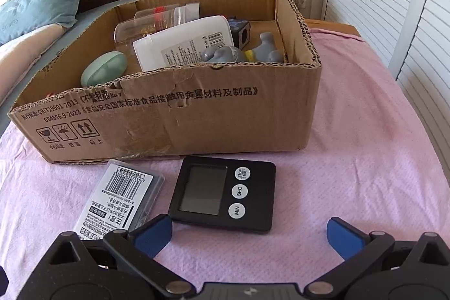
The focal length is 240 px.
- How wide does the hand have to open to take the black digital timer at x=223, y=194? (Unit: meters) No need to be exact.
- 0.07 meters.
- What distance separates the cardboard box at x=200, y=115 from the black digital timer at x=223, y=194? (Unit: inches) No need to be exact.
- 2 inches.
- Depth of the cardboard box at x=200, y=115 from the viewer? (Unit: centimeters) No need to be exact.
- 14 centimeters.
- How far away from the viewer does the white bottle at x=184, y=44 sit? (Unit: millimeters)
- 172 millimeters.
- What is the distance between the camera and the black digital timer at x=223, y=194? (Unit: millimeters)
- 157 millimeters.
